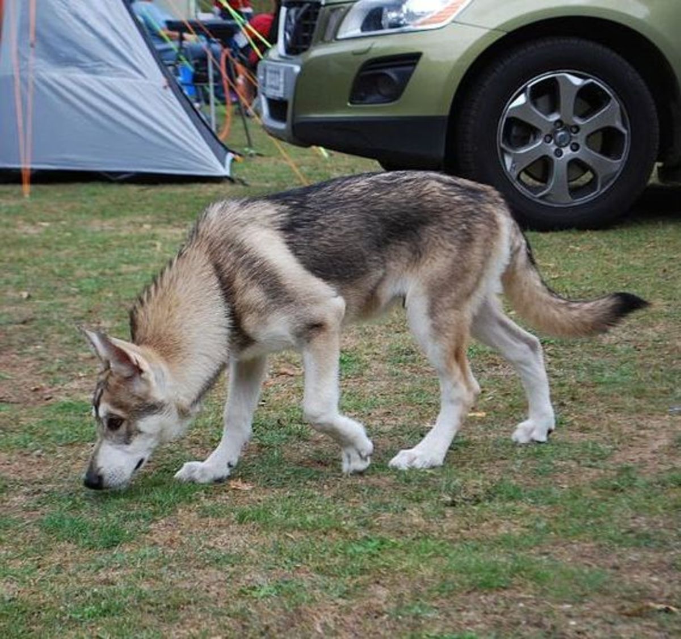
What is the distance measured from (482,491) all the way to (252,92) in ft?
47.8

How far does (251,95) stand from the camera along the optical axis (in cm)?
1856

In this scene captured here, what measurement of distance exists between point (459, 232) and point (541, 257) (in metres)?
3.31

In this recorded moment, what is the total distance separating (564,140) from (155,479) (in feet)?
14.4

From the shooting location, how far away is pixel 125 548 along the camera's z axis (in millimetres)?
4250

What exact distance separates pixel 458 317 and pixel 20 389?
2.31 meters

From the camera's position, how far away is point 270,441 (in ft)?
17.7

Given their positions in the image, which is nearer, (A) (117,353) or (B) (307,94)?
(A) (117,353)

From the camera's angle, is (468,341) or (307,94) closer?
(468,341)

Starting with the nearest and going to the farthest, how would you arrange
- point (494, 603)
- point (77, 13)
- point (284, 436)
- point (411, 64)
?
point (494, 603)
point (284, 436)
point (411, 64)
point (77, 13)

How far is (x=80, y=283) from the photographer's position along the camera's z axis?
815 centimetres

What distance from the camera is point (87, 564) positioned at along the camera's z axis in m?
4.12

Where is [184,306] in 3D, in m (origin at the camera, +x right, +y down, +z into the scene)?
(-0.55, -0.05, 4.77)

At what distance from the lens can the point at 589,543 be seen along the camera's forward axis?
4.02m

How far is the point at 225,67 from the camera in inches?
664

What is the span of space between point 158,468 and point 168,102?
23.5 feet

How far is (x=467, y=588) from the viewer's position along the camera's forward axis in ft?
12.2

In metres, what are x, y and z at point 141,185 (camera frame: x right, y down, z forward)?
(-1.79, -1.20, 12.05)

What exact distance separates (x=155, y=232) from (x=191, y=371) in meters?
5.01

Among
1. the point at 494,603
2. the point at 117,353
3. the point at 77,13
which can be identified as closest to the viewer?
the point at 494,603

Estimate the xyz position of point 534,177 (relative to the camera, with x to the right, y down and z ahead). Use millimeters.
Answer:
(1267, -923, 8734)

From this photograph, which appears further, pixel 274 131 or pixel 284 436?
pixel 274 131

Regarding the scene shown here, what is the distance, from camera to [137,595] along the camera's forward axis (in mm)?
3824
